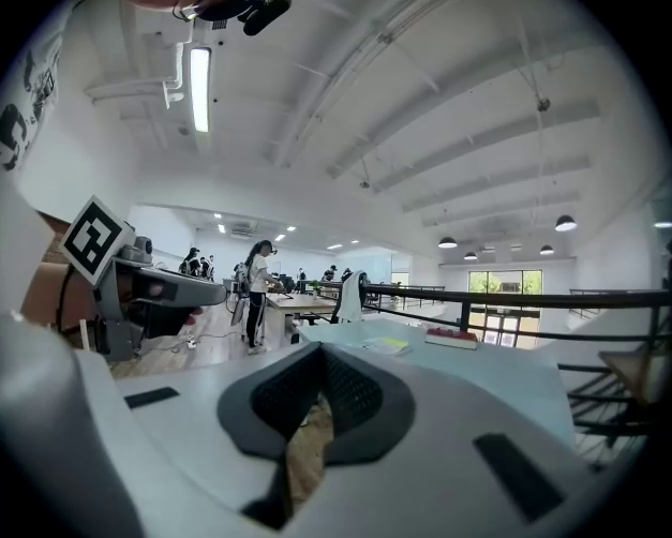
Looking at this photo, is the book at <389, 344> farther from the camera than the spot at pixel <277, 172>? True or false?
false

I'd like the distance from the camera to the spot at pixel <366, 338>. Answer in metres.
Around 0.87 meters.

Measure the book at <389, 344> to the spot at pixel <399, 227>, straight line. Answer in metres.
Roughly 5.01 meters in a straight line.

Tell me if the spot at pixel <388, 198> is nearer to the camera than 2 meters. True or false?
false

Which one is farther, camera-wise: the spot at pixel <399, 227> or the spot at pixel <198, 339>?
I'd go with the spot at pixel <399, 227>.

Can you see whether the spot at pixel <207, 297> or the spot at pixel <458, 370> is farther from the camera?
The more distant is the spot at pixel <458, 370>.

I'd like to know the distance between the spot at pixel <458, 370> and the spot at pixel <388, 198>. Answer in metres.
About 5.25 meters, straight-line.

